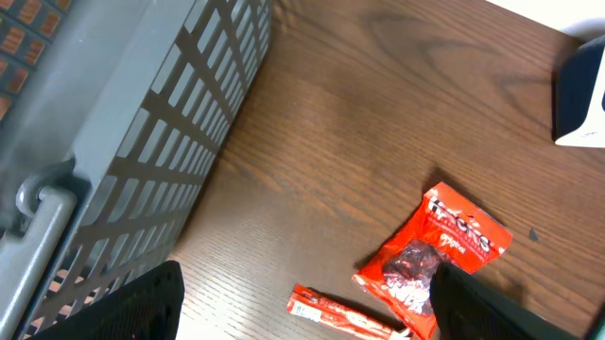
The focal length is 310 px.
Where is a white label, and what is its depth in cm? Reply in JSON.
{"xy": [303, 311], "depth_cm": 35.7}
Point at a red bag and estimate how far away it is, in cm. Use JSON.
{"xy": [450, 232], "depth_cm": 34.9}
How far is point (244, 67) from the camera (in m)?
0.290
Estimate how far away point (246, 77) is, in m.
0.316
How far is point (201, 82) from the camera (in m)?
0.200
